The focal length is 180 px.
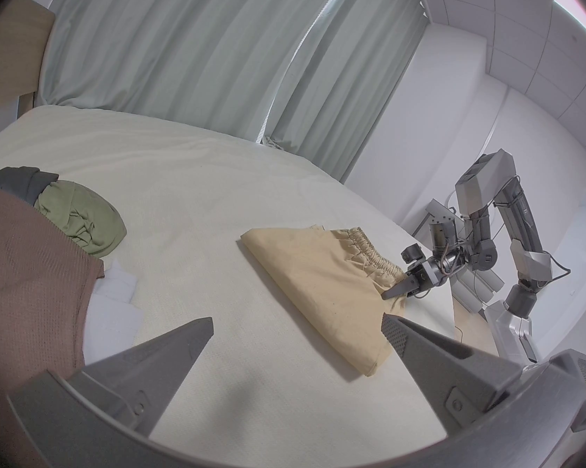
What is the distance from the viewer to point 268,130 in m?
1.26

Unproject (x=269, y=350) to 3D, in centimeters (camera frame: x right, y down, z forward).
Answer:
(-2.4, 12.2, 16.9)

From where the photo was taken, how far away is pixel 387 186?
2.03 m

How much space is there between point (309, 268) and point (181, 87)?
1162 millimetres

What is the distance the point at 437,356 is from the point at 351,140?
220.3 cm

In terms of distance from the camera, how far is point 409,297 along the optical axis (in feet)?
1.25

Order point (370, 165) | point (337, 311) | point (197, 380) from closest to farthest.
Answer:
point (197, 380) → point (337, 311) → point (370, 165)

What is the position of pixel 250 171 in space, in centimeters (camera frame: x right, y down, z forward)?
(-14.5, -21.4, 59.3)

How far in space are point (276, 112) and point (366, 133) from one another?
3.951 feet

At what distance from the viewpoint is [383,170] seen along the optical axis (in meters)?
2.00

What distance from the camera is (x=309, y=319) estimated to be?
0.669 feet

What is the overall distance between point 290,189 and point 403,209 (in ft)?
6.54

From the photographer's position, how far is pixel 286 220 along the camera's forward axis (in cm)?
41.1

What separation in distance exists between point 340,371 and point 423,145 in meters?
2.44

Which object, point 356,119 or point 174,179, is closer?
point 174,179

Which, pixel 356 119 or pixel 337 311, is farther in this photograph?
pixel 356 119

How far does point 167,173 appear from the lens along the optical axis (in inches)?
13.27

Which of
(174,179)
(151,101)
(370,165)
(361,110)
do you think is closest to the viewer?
(174,179)

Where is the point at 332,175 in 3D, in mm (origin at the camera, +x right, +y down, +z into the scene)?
(459, -683, 2032)

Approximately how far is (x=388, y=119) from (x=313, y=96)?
1.16 m

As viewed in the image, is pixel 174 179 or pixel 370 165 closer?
pixel 174 179

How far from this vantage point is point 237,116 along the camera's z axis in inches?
41.13

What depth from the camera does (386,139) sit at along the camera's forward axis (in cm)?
186.6
